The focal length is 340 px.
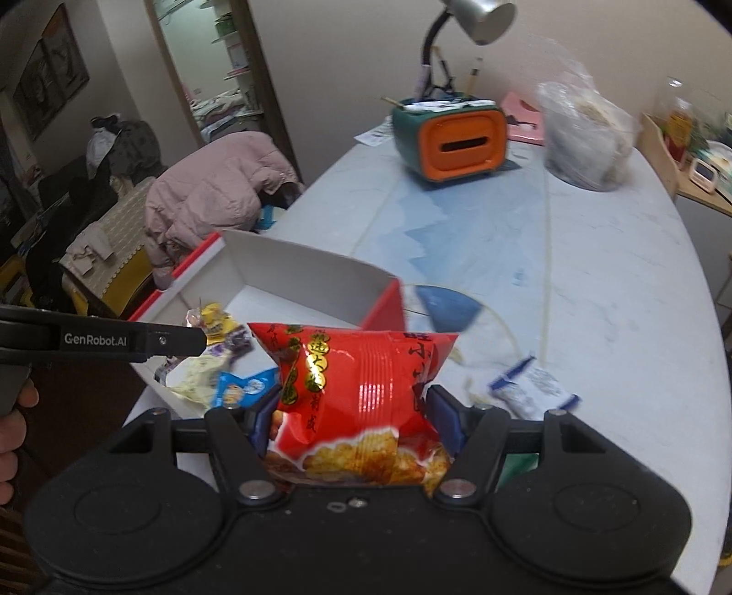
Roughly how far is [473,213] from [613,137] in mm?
332

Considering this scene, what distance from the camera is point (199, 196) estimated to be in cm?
93.2

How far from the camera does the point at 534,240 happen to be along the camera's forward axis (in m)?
0.46

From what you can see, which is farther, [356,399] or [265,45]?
[265,45]

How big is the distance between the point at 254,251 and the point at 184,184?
2.455ft

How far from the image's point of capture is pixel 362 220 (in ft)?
1.83

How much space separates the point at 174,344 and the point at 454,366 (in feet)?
0.92

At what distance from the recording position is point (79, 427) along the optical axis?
3.896ft

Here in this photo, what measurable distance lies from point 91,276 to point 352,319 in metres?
1.60

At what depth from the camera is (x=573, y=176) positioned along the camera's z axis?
52.4 centimetres

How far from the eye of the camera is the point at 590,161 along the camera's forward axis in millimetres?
481

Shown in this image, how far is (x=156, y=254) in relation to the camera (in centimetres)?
101.5

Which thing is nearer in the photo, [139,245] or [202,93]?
[139,245]

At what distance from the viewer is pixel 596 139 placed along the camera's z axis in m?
0.45

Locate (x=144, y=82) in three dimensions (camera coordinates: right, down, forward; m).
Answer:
(-1.209, -1.294, 1.311)

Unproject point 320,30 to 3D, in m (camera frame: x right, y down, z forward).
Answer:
(-0.122, -0.906, 0.820)

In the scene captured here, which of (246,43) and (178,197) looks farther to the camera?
(246,43)

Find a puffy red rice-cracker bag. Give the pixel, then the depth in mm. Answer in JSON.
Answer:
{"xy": [361, 380], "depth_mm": 115}
